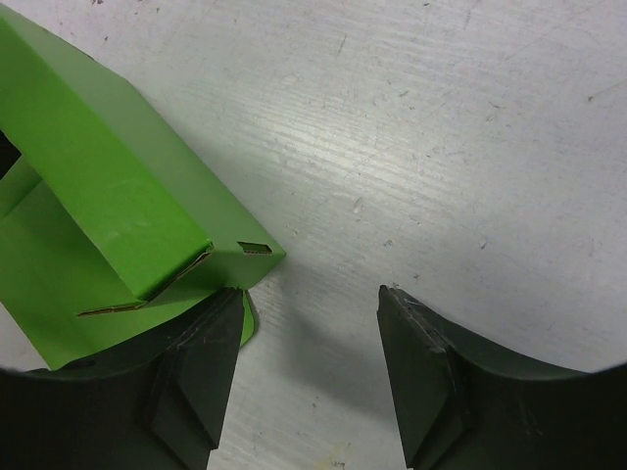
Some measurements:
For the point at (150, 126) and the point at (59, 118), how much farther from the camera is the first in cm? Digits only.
4.3

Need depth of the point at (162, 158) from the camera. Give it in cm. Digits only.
13.2

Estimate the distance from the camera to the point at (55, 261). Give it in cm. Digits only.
20.3

